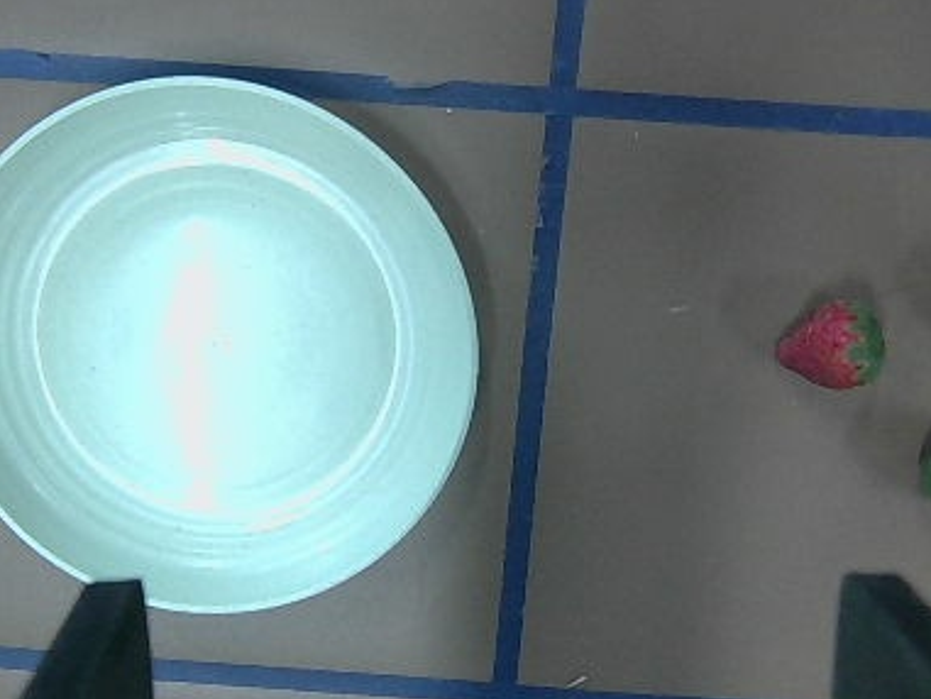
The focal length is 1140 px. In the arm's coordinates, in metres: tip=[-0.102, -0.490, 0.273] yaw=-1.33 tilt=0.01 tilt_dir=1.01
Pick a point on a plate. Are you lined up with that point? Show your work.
Plate: at (204, 340)
Spot straight below the gripper: (461, 290)
Error right in the image ≈ -0.097 m
Error up in the image ≈ -0.021 m
Image right, in the arm's axes = (cos(yaw), sin(yaw)) = (cos(-1.33), sin(-1.33)) = (0.238, -0.971)
Image up, in the arm's axes = (-sin(yaw), cos(yaw)) = (0.971, 0.238)
Move = error right × image right + error up × image up = -0.097 × (0.238, -0.971) + (-0.021) × (0.971, 0.238) = (-0.043, 0.089) m
New position = tip + move = (-0.102, -0.490) + (-0.043, 0.089) = (-0.145, -0.401) m
Distance to move = √((-0.043)² + 0.089²) = 0.099 m
Lined up (within 0.02 m)? 0.099 ≥ 0.02, so no
